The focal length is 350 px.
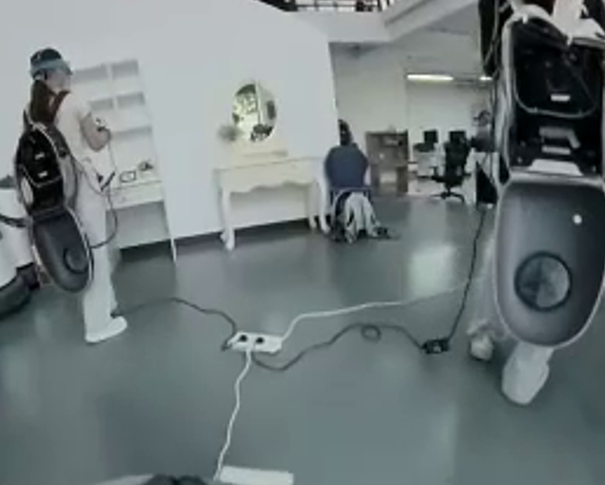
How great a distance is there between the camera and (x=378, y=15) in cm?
548.7

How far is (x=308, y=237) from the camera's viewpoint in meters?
3.531

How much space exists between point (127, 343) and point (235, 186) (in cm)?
199.0

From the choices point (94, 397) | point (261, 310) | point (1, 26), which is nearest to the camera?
point (94, 397)

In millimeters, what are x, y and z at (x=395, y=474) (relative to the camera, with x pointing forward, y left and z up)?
(877, -289, -609)

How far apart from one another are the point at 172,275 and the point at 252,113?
6.168 ft

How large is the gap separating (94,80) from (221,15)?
1411 mm

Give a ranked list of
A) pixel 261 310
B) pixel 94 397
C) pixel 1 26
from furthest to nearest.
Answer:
pixel 1 26 → pixel 261 310 → pixel 94 397

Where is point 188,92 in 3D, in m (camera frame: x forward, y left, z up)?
(3.243, 1.010, 1.478)

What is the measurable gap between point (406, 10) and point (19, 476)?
637.9 cm

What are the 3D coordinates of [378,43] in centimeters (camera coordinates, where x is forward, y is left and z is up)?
(569.0, -133.7, 315.6)

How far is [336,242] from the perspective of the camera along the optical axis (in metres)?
3.280

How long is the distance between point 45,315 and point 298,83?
3294mm

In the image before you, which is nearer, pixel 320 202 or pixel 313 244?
pixel 313 244

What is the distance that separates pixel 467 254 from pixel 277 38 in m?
2.712

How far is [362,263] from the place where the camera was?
2.678m

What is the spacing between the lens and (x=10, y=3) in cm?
242.5

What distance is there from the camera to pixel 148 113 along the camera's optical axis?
3.100 metres

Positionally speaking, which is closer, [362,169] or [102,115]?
[102,115]

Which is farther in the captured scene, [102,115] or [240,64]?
[240,64]

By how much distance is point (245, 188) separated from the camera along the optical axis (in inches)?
129.99

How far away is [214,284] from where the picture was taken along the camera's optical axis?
2389 millimetres

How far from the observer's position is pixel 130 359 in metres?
1.445
